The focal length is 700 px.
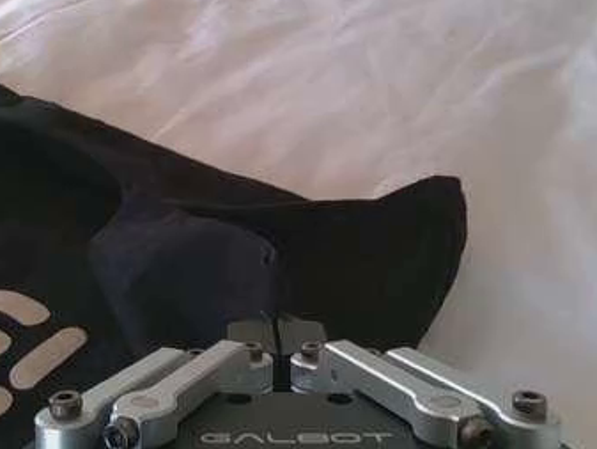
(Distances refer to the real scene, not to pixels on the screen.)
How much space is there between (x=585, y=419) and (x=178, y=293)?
15.6cm

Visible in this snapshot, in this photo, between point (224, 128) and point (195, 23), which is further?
point (195, 23)

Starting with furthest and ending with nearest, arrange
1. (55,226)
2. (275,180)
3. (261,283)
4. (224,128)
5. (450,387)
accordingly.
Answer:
(224,128) → (275,180) → (55,226) → (261,283) → (450,387)

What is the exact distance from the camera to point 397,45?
48.9 cm

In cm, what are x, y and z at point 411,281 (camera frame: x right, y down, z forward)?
(4.5, 2.2, 28.6)

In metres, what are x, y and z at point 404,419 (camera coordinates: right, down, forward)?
(0.021, 0.039, 0.146)

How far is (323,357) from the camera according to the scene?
176 millimetres

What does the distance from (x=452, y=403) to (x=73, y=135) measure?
0.943ft

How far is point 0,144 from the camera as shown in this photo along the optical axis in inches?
14.89

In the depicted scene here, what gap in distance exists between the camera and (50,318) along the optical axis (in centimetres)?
29.5

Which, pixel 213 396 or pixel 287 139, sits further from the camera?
pixel 287 139

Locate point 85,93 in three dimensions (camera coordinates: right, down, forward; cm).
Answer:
(-14.3, -8.8, 45.2)

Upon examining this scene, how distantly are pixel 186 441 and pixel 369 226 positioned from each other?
7.05 inches

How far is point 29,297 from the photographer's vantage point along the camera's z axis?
304 millimetres

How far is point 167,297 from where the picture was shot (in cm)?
26.0

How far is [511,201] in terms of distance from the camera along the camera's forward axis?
359mm

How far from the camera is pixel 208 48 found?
501 millimetres

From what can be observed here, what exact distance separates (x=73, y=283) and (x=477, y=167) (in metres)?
0.217

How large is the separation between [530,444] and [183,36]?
44.6 cm

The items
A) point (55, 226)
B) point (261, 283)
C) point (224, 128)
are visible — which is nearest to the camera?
point (261, 283)

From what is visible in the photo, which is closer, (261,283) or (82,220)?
(261,283)

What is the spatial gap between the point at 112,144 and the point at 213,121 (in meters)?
0.075

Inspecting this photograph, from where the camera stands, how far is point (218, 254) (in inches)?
10.21
